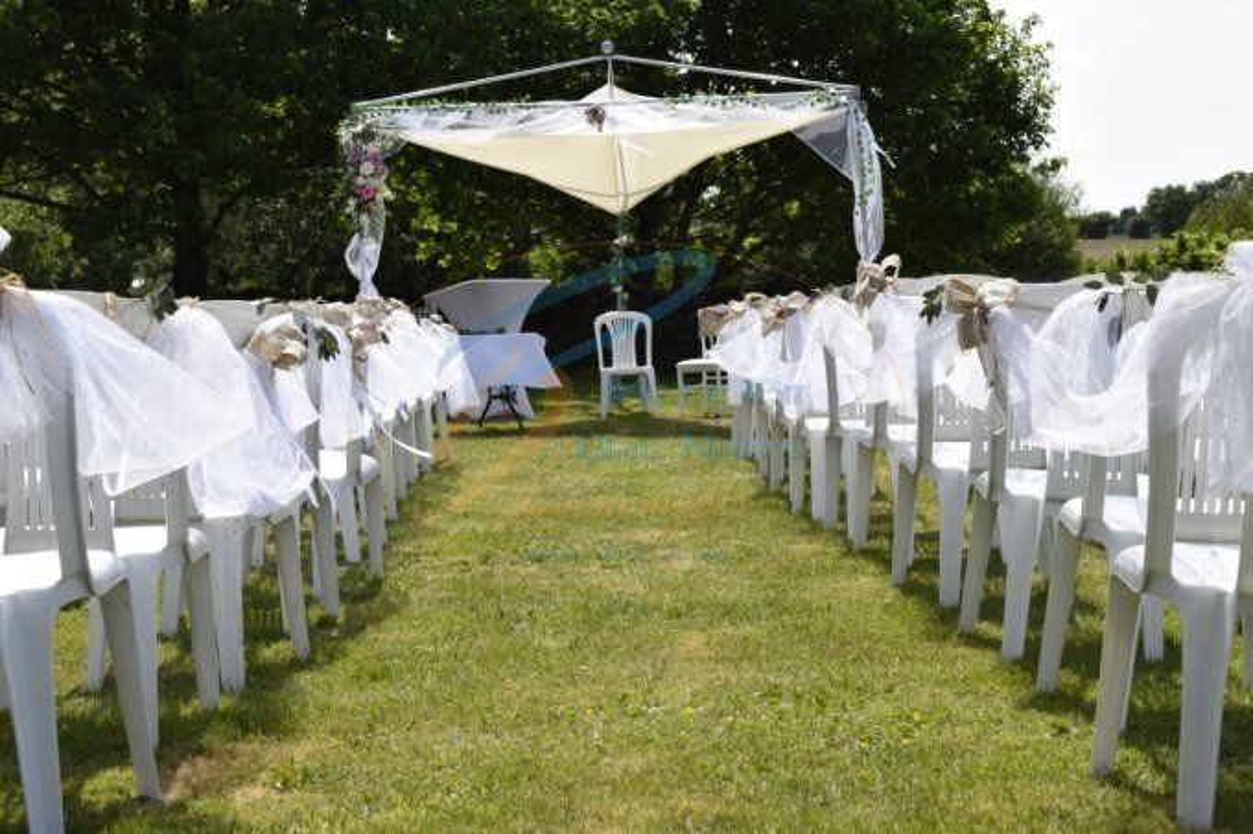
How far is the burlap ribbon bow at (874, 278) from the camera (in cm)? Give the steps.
Edge pixels: (853, 299), (901, 259)
Actual span ≈ 25.3 cm
Apparent span = sqrt((901 - 853)^2 + (299 - 259)^2) = 62 px
Focal length ≈ 1360 px
Depth = focal length * actual span / apparent span = 1360 * 25.3 / 62 = 555.0 cm
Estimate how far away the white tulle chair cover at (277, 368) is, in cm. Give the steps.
Edge pixels: (262, 321), (305, 434)
Actual span ≈ 34.1 cm
Apparent span = sqrt((305 - 262)^2 + (434 - 321)^2) = 121 px
Depth = focal length * actual span / apparent span = 1360 * 34.1 / 121 = 383.3 cm
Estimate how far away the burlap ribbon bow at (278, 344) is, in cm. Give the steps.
Edge pixels: (249, 347), (307, 347)
Actual span ≈ 15.8 cm
Apparent span = 307 - 249 = 58 px
Depth = focal length * actual span / apparent span = 1360 * 15.8 / 58 = 370.5 cm
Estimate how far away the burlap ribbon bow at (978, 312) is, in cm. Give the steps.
Edge pixels: (941, 295), (1017, 295)
Actual span ≈ 22.0 cm
Apparent span = 1017 - 941 = 76 px
Depth = focal length * actual span / apparent span = 1360 * 22.0 / 76 = 393.7 cm
